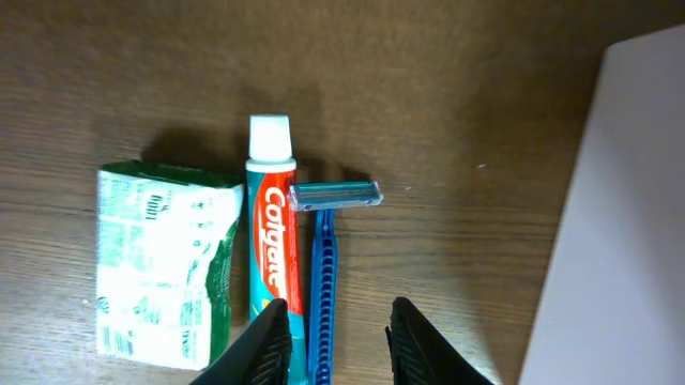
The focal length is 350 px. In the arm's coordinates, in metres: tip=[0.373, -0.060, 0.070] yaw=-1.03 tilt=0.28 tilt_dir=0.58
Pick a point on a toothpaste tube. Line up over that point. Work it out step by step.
Toothpaste tube: pixel (274, 263)
Going straight down, the gripper lands at: (343, 233)
Error right in the image ≈ -0.030 m
Error up in the image ≈ -0.008 m
Image right, in the arm's axes = (cos(yaw), sin(yaw)) = (cos(-1.03), sin(-1.03)) = (0.515, -0.857)
Image up, in the arm's axes = (-sin(yaw), cos(yaw)) = (0.857, 0.515)
Move = error right × image right + error up × image up = -0.030 × (0.515, -0.857) + (-0.008) × (0.857, 0.515) = (-0.022, 0.022) m
Target = tip + move = (0.373, -0.060) + (-0.022, 0.022) = (0.351, -0.038) m
Length of the move = √((-0.022)² + 0.022²) = 0.031 m
Already lined up (within 0.02 m)? 0.031 ≥ 0.02, so no
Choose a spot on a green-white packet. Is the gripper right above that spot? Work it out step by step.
Green-white packet: pixel (169, 206)
Going straight down, the gripper lands at: (343, 233)
Error right in the image ≈ -0.070 m
Error up in the image ≈ 0.019 m
Image right, in the arm's axes = (cos(yaw), sin(yaw)) = (cos(-1.03), sin(-1.03)) = (0.515, -0.857)
Image up, in the arm's axes = (-sin(yaw), cos(yaw)) = (0.857, 0.515)
Move = error right × image right + error up × image up = -0.070 × (0.515, -0.857) + 0.019 × (0.857, 0.515) = (-0.020, 0.070) m
Target = tip + move = (0.373, -0.060) + (-0.020, 0.070) = (0.353, 0.010) m
Length of the move = √((-0.020)² + 0.070²) = 0.073 m
Lined up (within 0.02 m)? 0.073 ≥ 0.02, so no
